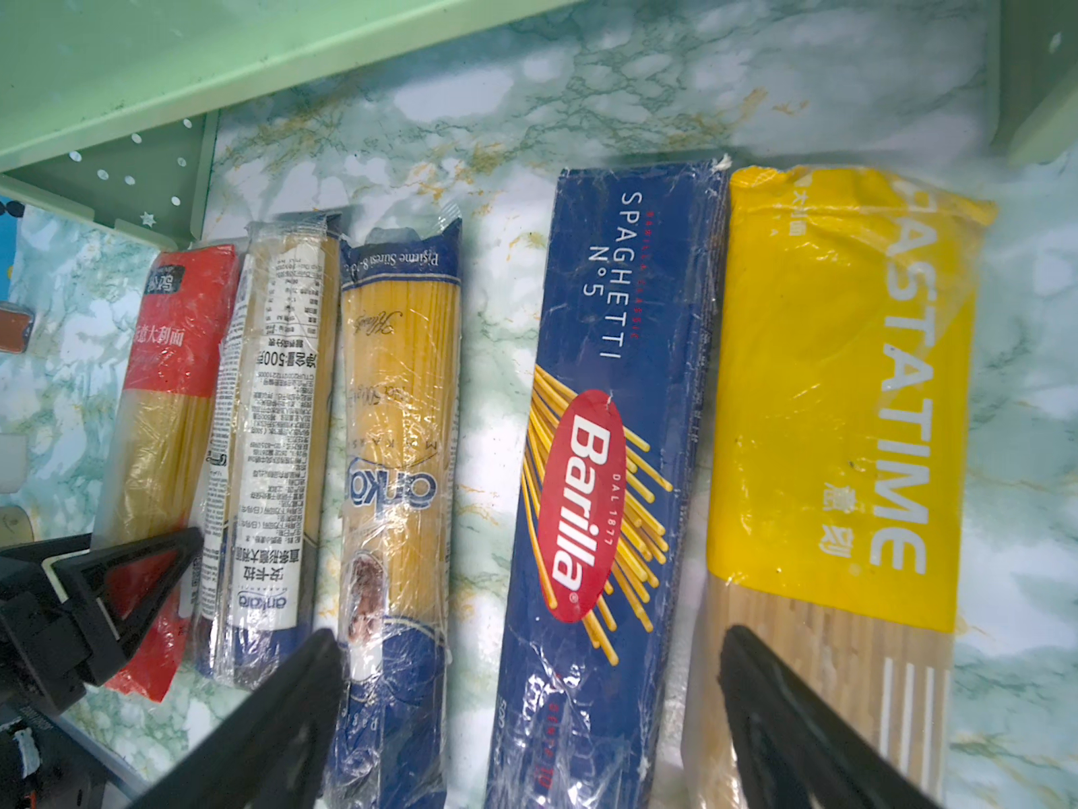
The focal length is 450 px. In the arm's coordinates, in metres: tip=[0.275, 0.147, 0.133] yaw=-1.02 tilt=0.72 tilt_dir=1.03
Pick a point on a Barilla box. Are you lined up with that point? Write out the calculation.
Barilla box: at (609, 433)
Spot straight below the gripper: (607, 570)
Error right in the image ≈ 0.003 m
Error up in the image ≈ 0.049 m
Image right, in the arm's axes = (cos(yaw), sin(yaw)) = (cos(-1.02), sin(-1.02)) = (0.523, -0.852)
Image up, in the arm's axes = (-sin(yaw), cos(yaw)) = (0.852, 0.523)
Move = error right × image right + error up × image up = 0.003 × (0.523, -0.852) + 0.049 × (0.852, 0.523) = (0.043, 0.023) m
Goal = tip + move = (0.275, 0.147) + (0.043, 0.023) = (0.318, 0.170) m
Distance to move = √(0.043² + 0.023²) = 0.049 m
Lined up (within 0.02 m)? 0.049 ≥ 0.02, so no
